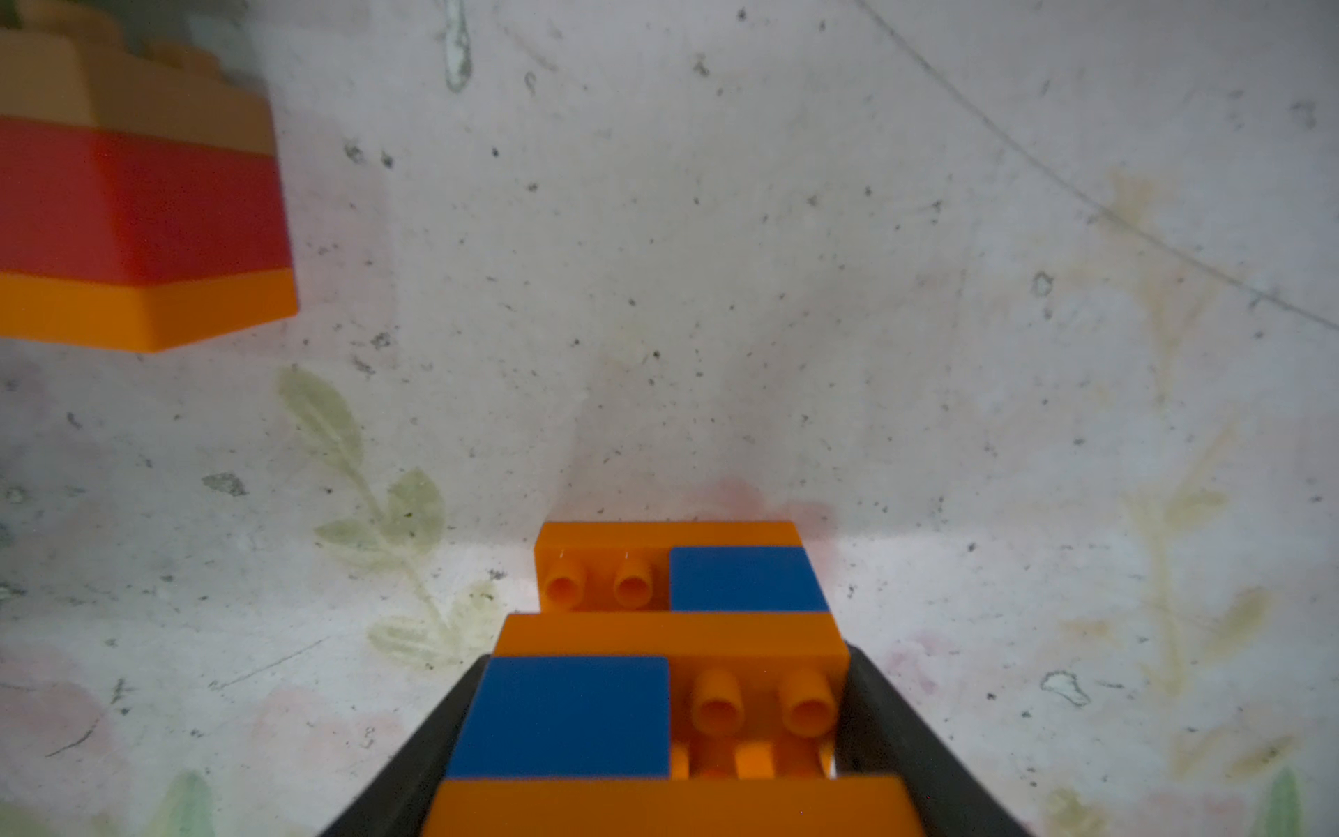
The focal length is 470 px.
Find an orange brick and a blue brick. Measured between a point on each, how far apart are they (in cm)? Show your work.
Orange brick: at (858, 803), depth ≈ 6.1 cm
Blue brick: at (565, 716), depth ≈ 7.3 cm
Difference in the image plane ≈ 4.1 cm
Depth difference = 7.3 - 6.1 = 1.2 cm
Straight-line distance = sqrt(difference in the image plane^2 + depth difference^2) = sqrt(4.1^2 + 1.2^2) = 4.3 cm
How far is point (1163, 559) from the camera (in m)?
0.123
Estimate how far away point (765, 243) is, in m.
0.096
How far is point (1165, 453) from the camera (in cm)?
11.2
